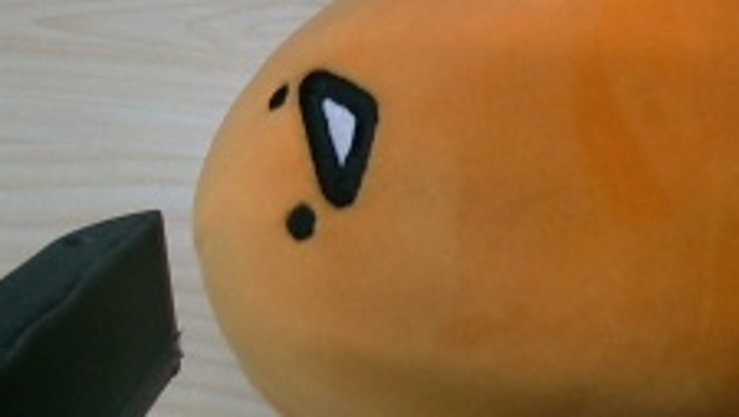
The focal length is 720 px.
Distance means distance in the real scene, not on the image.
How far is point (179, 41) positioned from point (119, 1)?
39 mm

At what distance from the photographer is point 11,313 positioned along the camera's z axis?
2.73 inches

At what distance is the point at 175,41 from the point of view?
285mm

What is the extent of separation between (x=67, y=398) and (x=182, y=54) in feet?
0.746

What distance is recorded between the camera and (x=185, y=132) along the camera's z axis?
26.6cm

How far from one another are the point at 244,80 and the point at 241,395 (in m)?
0.113

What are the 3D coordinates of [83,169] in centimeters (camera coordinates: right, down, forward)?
(-10.3, -1.5, 27.3)

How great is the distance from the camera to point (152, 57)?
28.5cm

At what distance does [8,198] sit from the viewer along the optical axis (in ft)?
0.914

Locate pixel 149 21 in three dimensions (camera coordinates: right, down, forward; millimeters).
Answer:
(-87, -75, 294)

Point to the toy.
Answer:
(563, 221)

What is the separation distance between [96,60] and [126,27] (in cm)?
1.7

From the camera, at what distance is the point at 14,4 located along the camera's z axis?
0.321 metres

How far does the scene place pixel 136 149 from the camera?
10.60 inches

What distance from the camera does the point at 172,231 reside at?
25.0 cm
